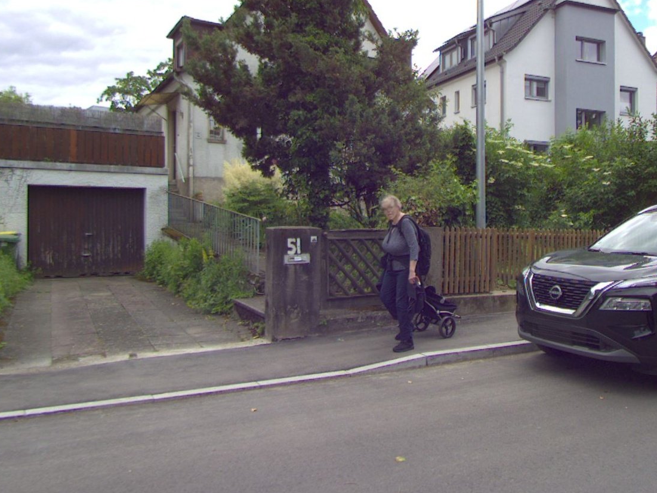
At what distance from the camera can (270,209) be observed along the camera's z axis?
11.2 metres

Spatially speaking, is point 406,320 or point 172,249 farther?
point 172,249

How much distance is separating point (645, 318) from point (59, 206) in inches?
488

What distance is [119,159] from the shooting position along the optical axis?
13.9 meters

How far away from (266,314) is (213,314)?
195cm

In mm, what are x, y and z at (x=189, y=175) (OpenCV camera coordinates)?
(-4037, -2007, 17332)

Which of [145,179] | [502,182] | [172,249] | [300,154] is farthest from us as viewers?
[145,179]

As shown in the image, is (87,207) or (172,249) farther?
(87,207)

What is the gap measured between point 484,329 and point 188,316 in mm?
4099

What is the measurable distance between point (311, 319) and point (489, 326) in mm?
2253

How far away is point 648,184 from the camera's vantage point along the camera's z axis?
31.7 feet

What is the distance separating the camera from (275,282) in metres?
6.85

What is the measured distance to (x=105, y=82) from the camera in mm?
34478

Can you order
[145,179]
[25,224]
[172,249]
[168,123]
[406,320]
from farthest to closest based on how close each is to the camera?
[168,123], [145,179], [25,224], [172,249], [406,320]

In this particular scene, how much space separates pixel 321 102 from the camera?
943cm

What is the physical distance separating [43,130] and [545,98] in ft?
66.9

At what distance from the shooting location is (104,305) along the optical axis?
9351mm

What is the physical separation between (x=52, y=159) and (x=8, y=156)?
0.83 metres

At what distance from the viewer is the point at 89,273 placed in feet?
44.6

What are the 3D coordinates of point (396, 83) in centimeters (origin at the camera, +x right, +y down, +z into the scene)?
(132, -304, 1121)

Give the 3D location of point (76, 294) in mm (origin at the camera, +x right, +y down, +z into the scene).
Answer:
(-4314, 777, 10367)

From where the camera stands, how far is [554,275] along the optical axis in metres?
5.51

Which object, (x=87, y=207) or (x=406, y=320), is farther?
(x=87, y=207)
